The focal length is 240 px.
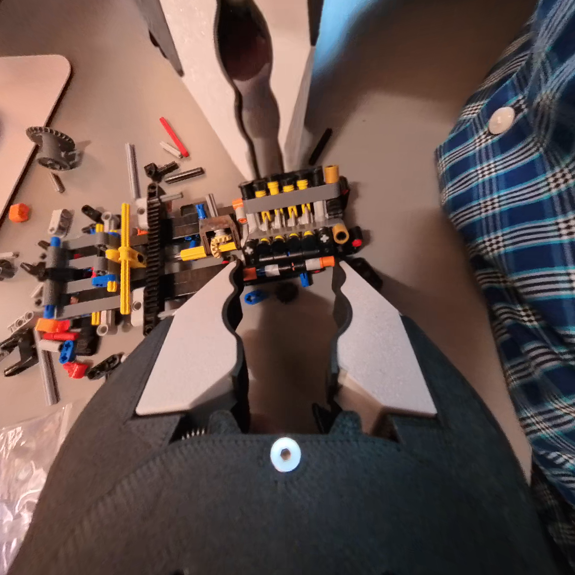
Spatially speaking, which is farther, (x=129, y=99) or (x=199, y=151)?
(x=129, y=99)

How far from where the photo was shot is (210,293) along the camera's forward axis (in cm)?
10.3

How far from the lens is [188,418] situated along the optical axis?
0.062 metres

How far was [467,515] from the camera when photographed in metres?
0.041

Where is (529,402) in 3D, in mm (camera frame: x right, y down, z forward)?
(114, 54, 114)

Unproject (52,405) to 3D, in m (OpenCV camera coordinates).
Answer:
(-0.155, 0.078, 0.160)

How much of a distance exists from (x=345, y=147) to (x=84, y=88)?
26.1cm

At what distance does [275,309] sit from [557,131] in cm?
14.3

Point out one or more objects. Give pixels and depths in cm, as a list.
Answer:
- grey gear wheel (53, 149): 19.3 cm
- half-built Lego Technic chassis (124, 264): 14.3 cm
- engine block (289, 217): 14.2 cm
- red axle (174, 137): 19.4 cm

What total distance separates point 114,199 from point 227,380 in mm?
201

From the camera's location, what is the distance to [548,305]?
86 millimetres

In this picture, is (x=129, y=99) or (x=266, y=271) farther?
(x=129, y=99)

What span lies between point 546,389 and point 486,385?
2.4 centimetres

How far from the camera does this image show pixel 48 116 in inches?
8.91

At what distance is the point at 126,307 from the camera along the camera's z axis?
0.138 meters

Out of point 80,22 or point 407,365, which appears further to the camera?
point 80,22

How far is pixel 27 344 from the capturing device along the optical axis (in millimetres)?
165

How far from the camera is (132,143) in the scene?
0.676 ft
